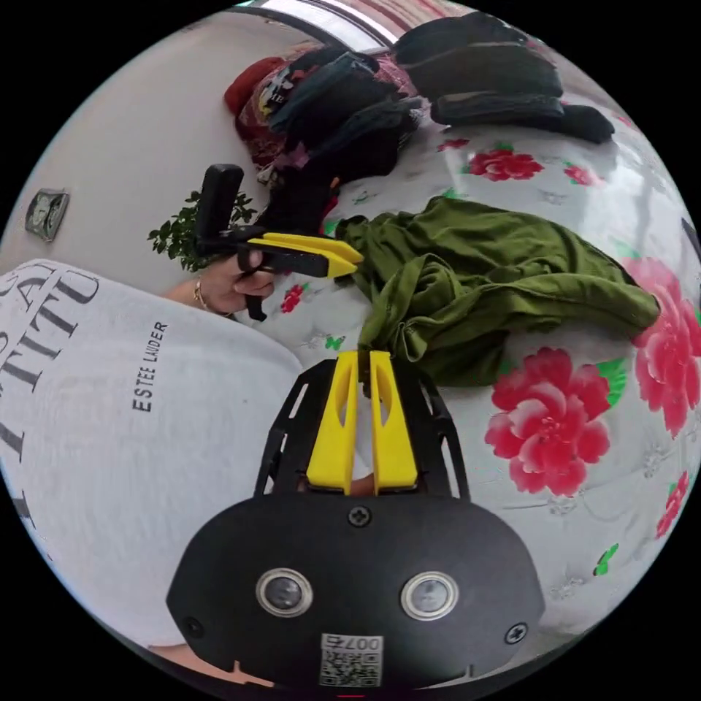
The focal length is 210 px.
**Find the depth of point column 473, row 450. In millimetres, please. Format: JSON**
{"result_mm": 196}

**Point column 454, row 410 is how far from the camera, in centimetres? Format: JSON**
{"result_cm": 22.6}

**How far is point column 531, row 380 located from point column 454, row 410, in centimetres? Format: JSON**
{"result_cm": 10.0}

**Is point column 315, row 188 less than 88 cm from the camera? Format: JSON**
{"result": true}

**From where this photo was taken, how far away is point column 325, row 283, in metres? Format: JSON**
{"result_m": 0.479}

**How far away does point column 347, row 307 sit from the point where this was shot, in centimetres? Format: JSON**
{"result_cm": 40.2}

